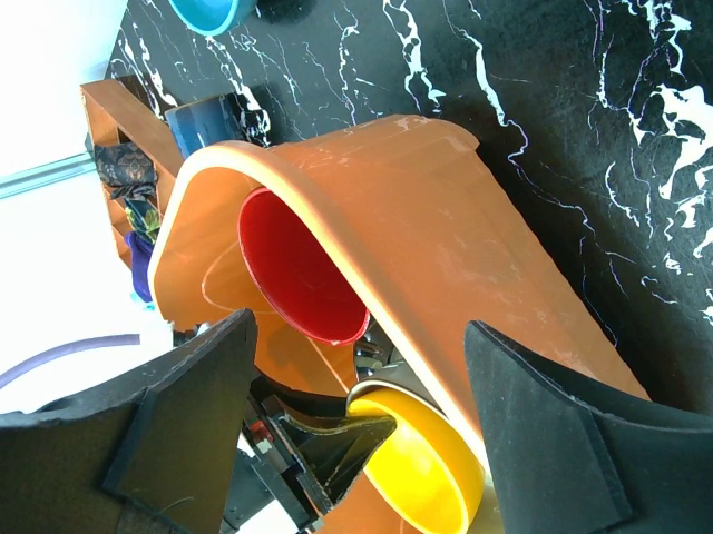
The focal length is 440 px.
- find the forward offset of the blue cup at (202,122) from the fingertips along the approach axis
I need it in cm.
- About 29.7 cm along the axis.
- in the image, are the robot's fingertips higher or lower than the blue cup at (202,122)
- In the image, the robot's fingertips appear lower than the blue cup at (202,122).
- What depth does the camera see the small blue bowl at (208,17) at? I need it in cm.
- 36.4 cm or so.
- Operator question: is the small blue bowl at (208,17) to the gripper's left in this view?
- Yes.
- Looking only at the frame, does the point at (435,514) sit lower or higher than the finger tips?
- The point at (435,514) is lower in the frame.
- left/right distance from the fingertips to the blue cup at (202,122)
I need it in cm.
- Something like 15.0 cm left.
